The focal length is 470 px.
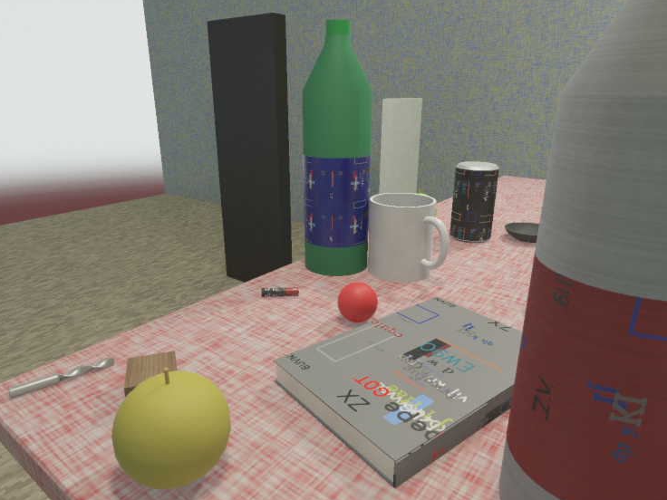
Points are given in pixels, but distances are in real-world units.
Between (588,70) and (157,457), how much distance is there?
11.30 inches

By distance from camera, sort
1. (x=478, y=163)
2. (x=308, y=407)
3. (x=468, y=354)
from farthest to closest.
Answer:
(x=478, y=163), (x=468, y=354), (x=308, y=407)

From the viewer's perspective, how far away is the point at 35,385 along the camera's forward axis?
37.8 cm

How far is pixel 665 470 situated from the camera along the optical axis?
0.702 ft

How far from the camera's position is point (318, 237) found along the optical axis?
0.610m

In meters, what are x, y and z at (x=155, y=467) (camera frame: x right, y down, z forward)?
(-0.100, 0.122, 0.260)

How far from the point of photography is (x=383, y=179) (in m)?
2.364

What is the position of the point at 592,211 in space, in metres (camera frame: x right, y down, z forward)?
(0.108, -0.016, 0.196)

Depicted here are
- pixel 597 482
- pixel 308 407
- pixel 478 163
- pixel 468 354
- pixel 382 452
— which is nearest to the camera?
pixel 597 482

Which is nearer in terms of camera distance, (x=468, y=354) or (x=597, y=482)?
(x=597, y=482)

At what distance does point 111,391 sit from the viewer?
38.1cm

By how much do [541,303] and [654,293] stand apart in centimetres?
4.9

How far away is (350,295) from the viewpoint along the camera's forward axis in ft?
1.567

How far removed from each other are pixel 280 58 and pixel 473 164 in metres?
1.874

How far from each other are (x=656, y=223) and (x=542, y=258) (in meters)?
0.054

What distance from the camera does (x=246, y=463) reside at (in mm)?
309

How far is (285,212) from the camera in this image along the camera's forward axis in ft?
8.563

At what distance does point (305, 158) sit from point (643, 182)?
0.450 m

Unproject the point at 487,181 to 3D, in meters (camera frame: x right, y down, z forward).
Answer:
(0.236, -0.105, 0.720)

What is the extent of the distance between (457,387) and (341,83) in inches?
14.32

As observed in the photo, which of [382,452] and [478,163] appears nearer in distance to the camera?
[382,452]

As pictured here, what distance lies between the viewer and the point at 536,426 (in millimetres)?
239
